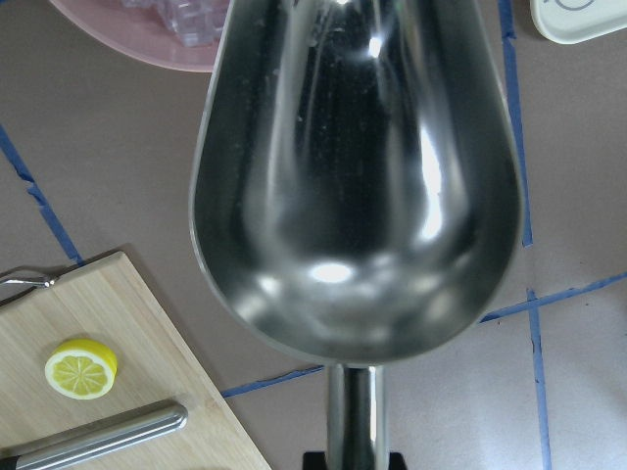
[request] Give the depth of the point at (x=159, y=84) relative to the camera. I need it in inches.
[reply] 13.4 inches
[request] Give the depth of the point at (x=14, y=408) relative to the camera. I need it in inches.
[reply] 17.3 inches
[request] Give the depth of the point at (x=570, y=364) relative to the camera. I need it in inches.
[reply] 20.0 inches
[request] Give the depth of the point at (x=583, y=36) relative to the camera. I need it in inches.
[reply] 13.5 inches
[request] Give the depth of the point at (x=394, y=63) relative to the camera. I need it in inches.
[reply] 6.0 inches
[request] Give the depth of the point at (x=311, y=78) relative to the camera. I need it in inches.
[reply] 5.9 inches
